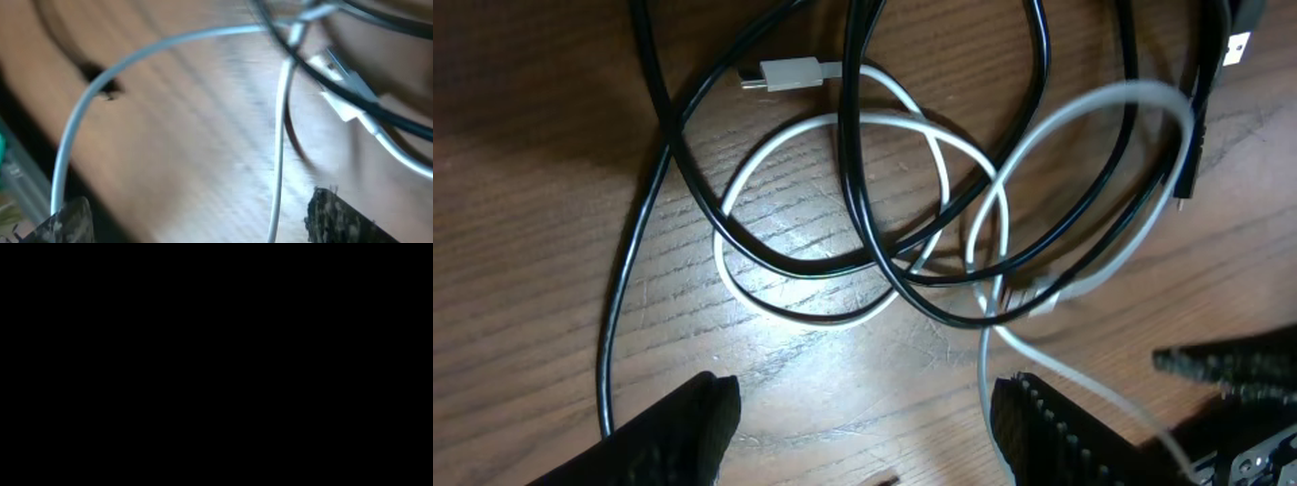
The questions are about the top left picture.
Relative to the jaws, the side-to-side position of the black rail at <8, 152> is 14.2 cm left.
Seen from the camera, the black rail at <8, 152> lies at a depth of 27.3 cm.
